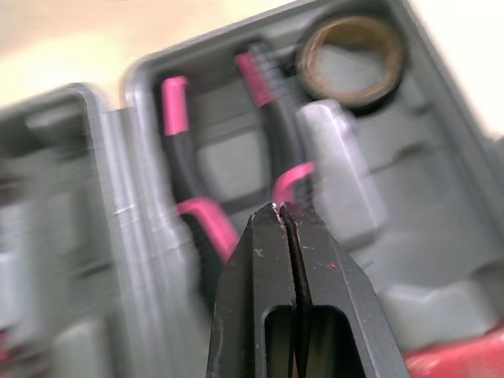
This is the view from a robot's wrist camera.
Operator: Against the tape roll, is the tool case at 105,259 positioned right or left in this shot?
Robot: Left
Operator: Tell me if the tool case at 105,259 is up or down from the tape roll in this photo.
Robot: Down
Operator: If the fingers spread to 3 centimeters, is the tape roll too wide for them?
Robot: Yes
